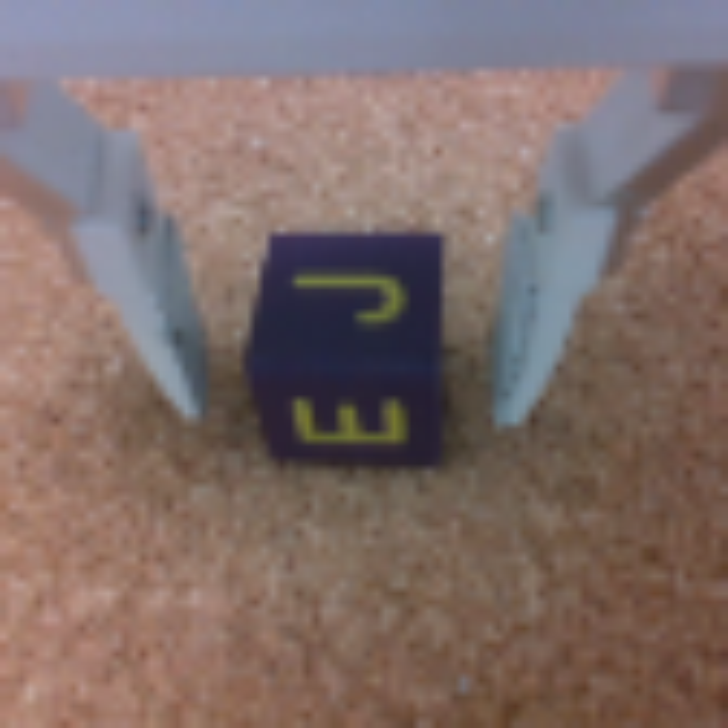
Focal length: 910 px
<question>How far from the camera would you say the purple block at (342, 351) is? Reply in plain English.</question>
<answer>Estimated at 170 mm.</answer>
<question>camera to the spot at (117, 576) distance pls
Reply in plain English.</question>
<answer>It's roughly 186 mm from the lens.</answer>
<question>I need to know: is the spot at (65, 307) over 500 mm from the camera?</question>
<answer>No</answer>
<question>What's the depth of the spot at (143, 446) in this frame? Reply in plain English.</question>
<answer>The camera is 204 mm from the spot at (143, 446).</answer>
